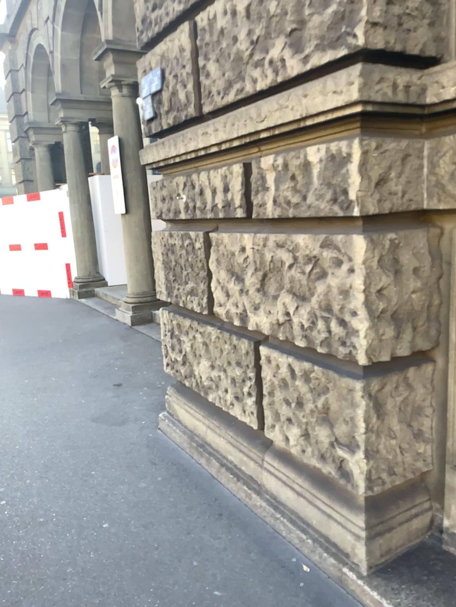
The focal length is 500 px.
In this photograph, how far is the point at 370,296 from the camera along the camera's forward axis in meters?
1.71

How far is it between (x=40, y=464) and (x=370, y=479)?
213cm

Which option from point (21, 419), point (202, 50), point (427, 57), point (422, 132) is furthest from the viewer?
point (21, 419)

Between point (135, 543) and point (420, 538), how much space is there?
122cm

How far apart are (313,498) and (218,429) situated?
83cm

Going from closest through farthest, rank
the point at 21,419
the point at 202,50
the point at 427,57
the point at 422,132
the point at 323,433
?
the point at 427,57 < the point at 422,132 < the point at 323,433 < the point at 202,50 < the point at 21,419

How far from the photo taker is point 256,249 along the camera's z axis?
7.25 ft

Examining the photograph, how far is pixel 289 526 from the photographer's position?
2178 millimetres

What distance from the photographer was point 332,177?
5.67 ft

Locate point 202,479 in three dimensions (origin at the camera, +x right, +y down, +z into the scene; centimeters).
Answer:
(-14, 100, 274)

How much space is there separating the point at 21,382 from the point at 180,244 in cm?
271

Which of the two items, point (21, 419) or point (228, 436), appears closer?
point (228, 436)

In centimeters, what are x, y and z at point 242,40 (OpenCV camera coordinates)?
(6, -108, 210)

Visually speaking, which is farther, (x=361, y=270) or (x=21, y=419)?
(x=21, y=419)

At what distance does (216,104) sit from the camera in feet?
7.72

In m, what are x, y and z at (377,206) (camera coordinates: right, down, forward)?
(0.50, -0.30, 1.67)

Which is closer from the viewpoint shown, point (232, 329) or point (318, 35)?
point (318, 35)

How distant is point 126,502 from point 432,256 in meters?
1.93

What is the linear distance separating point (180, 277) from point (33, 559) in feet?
5.21

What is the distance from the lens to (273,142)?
2104 mm

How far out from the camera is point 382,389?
178 cm

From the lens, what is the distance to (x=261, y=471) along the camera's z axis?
2434mm

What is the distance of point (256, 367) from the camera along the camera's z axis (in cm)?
233
